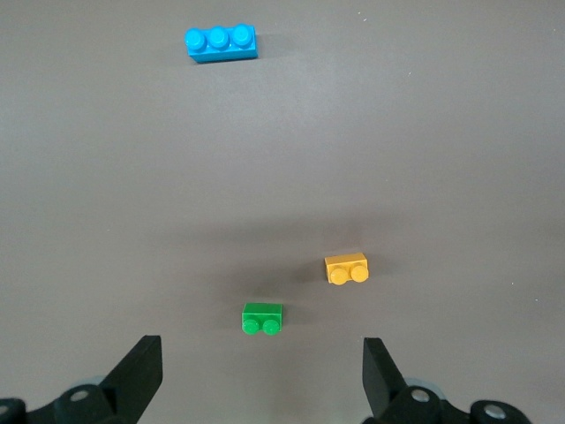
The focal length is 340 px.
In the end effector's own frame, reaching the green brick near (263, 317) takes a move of 25 millimeters left, 133 millimeters down and 371 millimeters forward.
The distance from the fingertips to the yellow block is 374 millimeters.
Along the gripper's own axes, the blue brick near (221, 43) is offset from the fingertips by 76 millimeters left, 265 millimeters up and 314 millimeters forward.
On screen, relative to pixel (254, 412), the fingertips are higher.
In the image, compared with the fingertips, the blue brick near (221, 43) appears higher.
